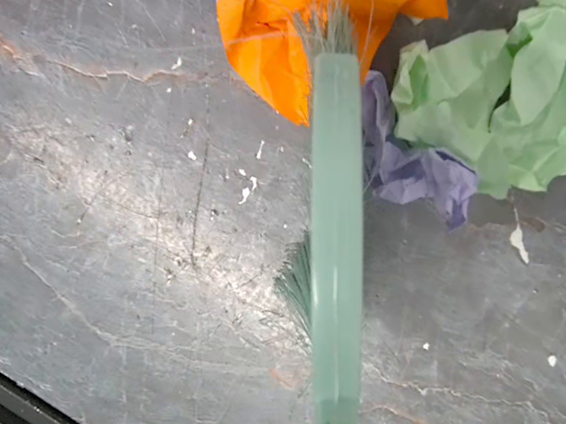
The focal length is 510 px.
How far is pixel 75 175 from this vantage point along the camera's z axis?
22.6 cm

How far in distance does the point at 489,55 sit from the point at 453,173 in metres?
0.042

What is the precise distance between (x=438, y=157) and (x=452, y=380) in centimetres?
10.2

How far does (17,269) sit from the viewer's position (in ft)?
0.784

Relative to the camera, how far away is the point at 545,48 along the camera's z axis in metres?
0.169

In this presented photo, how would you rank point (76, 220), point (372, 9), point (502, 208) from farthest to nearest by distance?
point (76, 220) → point (502, 208) → point (372, 9)

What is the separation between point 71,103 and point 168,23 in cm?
5.1

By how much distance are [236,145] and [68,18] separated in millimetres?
80

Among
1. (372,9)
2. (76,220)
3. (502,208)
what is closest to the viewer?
(372,9)

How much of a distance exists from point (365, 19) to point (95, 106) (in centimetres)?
11.5

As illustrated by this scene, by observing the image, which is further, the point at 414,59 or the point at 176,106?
the point at 176,106

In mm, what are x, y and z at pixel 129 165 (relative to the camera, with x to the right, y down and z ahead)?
(-63, -18, 223)

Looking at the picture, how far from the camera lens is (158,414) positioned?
0.812 ft

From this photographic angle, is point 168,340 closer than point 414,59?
No

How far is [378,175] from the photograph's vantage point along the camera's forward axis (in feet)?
0.657

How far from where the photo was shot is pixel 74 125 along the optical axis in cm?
22.2

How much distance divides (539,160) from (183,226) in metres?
0.148

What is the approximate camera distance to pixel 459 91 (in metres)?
0.181

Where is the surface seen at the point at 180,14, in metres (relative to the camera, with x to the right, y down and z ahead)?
(-0.039, -0.073, 0.207)

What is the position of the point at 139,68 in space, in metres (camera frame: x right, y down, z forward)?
(-0.057, -0.054, 0.213)

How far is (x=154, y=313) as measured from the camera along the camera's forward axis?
0.776 feet

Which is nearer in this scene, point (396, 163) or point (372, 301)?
point (396, 163)

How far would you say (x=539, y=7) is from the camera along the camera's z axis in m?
0.173
